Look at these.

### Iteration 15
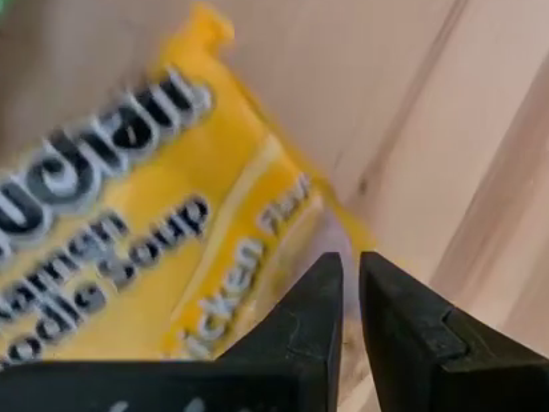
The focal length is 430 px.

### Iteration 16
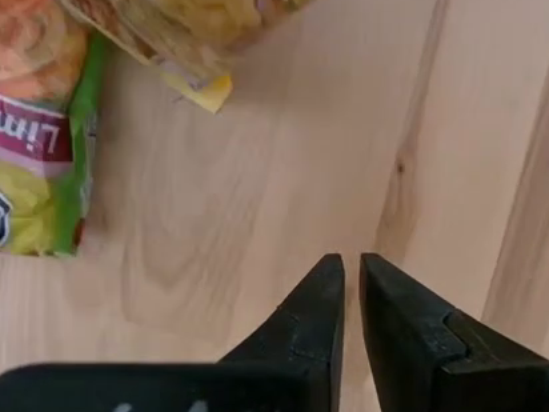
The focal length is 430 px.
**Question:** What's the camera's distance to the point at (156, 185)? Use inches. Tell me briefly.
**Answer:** The depth of the point at (156, 185) is 6.6 inches.

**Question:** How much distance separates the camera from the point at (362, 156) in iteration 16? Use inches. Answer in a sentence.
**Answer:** The scene depth at the point at (362, 156) in iteration 16 is 6.3 inches.

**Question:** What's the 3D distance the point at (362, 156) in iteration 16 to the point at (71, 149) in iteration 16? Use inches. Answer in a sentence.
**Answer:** The distance of the point at (362, 156) in iteration 16 from the point at (71, 149) in iteration 16 is about 4.0 inches.

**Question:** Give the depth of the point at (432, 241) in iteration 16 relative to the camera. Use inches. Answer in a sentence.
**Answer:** The point at (432, 241) in iteration 16 lies at roughly 6.2 inches from the camera.

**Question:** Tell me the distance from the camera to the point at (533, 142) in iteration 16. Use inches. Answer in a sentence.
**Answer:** The point at (533, 142) in iteration 16 appears at a camera distance of 6.0 inches.

